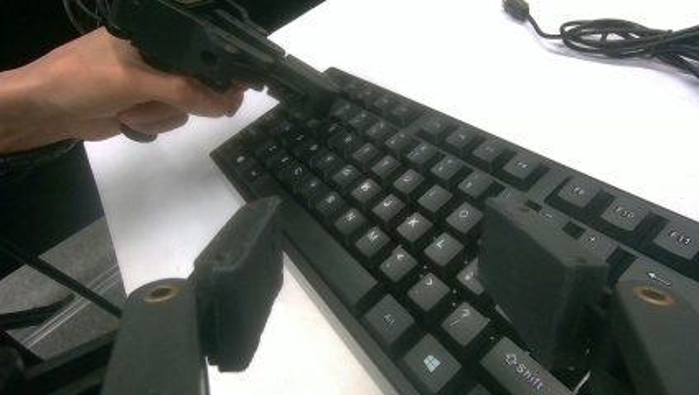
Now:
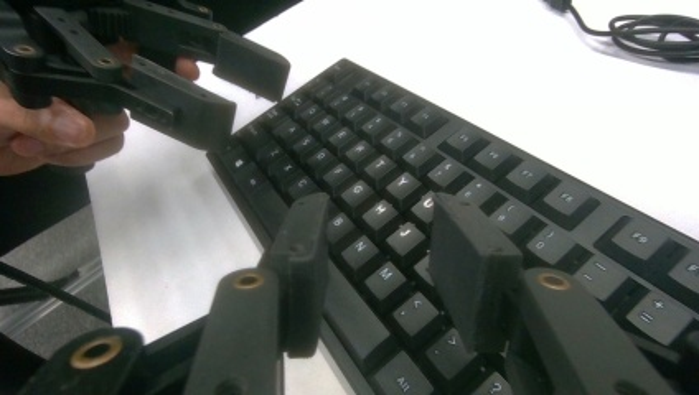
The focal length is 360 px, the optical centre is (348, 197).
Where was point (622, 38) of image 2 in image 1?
[570, 40]
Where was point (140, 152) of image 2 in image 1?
[147, 158]
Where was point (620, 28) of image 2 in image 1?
[569, 32]
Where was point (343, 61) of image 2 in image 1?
[331, 69]
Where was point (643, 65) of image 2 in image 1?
[589, 61]
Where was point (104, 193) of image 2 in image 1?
[114, 195]
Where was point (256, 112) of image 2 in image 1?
[254, 117]
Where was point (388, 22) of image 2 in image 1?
[370, 35]
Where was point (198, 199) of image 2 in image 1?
[203, 195]
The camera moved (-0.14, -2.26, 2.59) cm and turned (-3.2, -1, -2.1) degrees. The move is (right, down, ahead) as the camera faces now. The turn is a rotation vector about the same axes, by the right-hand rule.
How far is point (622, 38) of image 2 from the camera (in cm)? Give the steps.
Match in image 1: (570, 40)
Lens distortion: small
Corrected for the turn = (570, 40) rotated by (3.2, 1, 2.1) degrees = (591, 22)
Parallax in x = 591 - 622 = -31 px
Pixels from centre = 591 - 348 = 243 px
Depth = (focal length * move right - pixels from centre * move ahead) / parallax = (360 * (-0.14) - 243 * 2.59) / (-31) = (-50.4 - 629.37) / (-31) = -679.77 / (-31) = 21.9 cm
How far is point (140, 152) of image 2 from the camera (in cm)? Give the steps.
Match in image 1: (147, 158)
Lens distortion: small
Corrected for the turn = (147, 158) rotated by (3.2, 1, 2.1) degrees = (155, 131)
Parallax in y = 131 - 152 = -21 px
Pixels from centre = 131 - 197 = -66 px
Depth = (focal length * move down - pixels from centre * move ahead) / parallax = (360 * (-2.26) - (-66) * 2.59) / (-21) = (-813.6 - (-170.94)) / (-21) = -642.66 / (-21) = 30.6 cm
